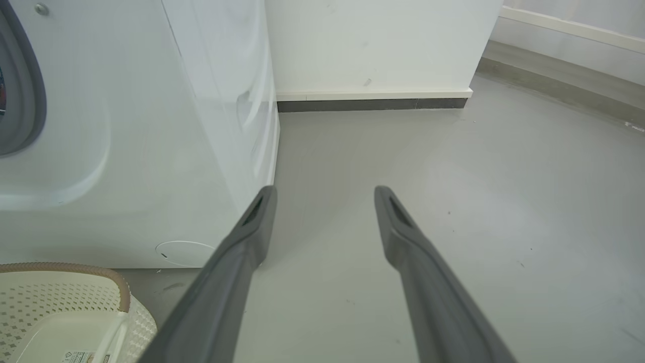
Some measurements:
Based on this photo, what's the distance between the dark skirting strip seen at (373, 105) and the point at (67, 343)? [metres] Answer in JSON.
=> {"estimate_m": 0.983}
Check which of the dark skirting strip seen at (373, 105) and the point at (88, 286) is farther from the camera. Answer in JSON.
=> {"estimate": "dark skirting strip seen at (373, 105)"}
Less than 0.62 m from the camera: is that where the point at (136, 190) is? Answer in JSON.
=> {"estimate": true}
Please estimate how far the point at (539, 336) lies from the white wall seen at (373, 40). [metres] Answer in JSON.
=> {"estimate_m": 0.821}
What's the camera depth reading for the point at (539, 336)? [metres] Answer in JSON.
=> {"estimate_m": 0.433}
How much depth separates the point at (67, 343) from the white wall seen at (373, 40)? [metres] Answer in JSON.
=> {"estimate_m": 0.348}
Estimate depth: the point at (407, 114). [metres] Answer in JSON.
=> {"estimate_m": 0.912}
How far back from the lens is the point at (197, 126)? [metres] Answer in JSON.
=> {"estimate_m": 0.242}
